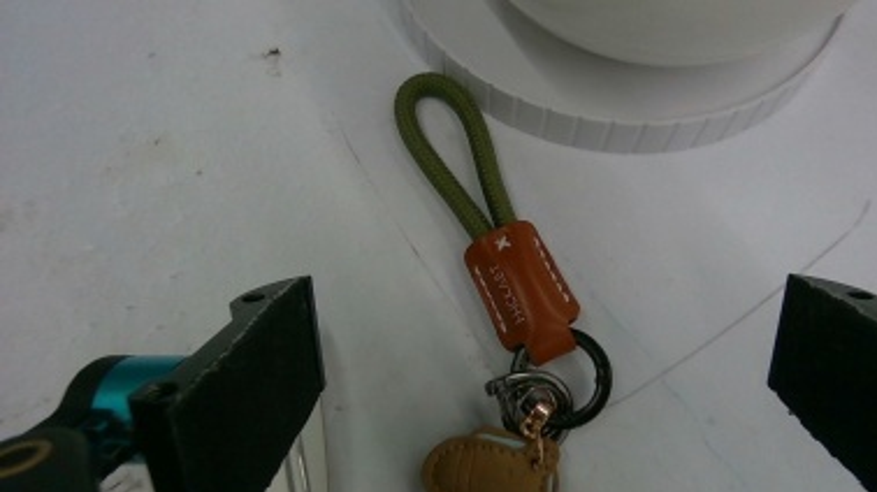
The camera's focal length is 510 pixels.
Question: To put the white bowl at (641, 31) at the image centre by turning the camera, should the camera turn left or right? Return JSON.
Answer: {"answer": "right"}

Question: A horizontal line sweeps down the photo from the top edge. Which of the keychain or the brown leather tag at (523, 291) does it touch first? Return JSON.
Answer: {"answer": "the brown leather tag"}

